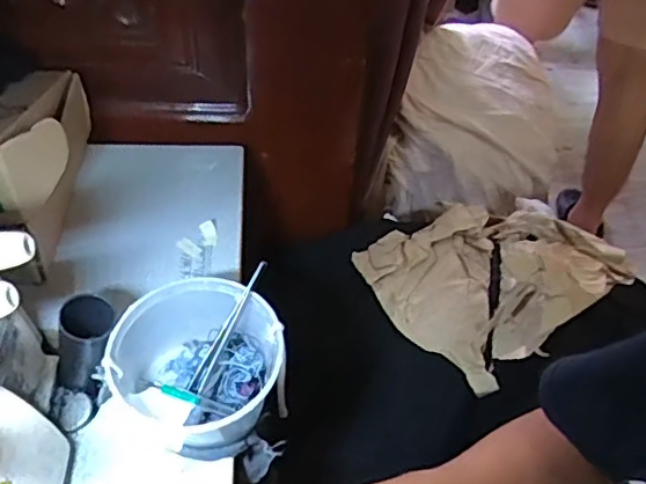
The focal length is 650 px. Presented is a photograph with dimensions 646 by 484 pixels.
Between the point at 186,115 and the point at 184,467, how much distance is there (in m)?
0.363

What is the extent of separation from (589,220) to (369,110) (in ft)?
3.013

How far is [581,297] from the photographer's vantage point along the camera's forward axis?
624 mm

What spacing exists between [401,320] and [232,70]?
0.977 feet

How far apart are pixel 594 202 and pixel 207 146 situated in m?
1.274

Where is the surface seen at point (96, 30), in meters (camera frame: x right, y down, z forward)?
(-0.208, -0.194, 0.599)

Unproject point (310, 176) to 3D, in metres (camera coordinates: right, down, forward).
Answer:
(-0.013, -0.071, 0.711)

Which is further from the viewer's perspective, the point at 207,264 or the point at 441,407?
the point at 441,407

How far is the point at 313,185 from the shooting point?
2.353 feet

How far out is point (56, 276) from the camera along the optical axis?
0.546 m

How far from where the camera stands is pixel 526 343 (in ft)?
1.992

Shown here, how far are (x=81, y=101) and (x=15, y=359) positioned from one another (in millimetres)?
299

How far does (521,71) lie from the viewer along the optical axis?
1.057m

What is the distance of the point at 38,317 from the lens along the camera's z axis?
51.9 cm

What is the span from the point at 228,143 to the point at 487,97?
49.3 cm

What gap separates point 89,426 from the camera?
1.515 feet

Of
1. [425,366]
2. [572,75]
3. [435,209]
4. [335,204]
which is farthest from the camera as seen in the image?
[572,75]

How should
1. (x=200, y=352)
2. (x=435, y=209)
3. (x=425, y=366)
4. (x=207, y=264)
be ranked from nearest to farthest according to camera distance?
1. (x=200, y=352)
2. (x=207, y=264)
3. (x=425, y=366)
4. (x=435, y=209)

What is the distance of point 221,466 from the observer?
1.480ft

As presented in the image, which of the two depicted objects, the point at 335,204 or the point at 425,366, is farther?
the point at 335,204

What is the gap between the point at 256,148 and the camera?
27.09 inches

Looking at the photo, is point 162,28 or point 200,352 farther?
point 162,28

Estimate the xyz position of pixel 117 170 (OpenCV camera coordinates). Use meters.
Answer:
(-0.198, -0.069, 0.629)
